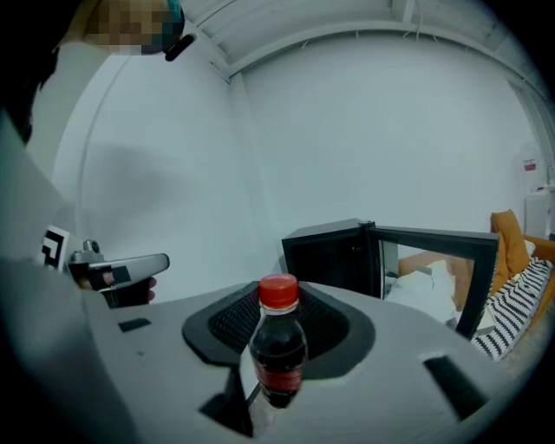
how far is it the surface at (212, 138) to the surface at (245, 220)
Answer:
About 580 millimeters apart.
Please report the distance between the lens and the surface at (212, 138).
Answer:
Roughly 704 millimeters from the viewpoint.
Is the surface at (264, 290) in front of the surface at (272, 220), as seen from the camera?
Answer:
yep
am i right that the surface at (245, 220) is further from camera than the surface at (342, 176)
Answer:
yep
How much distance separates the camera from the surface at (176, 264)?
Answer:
Maybe 423 millimeters.
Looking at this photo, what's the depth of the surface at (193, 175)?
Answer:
The depth is 564 millimeters.
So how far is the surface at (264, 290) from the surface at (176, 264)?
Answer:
Estimated: 521 millimeters.
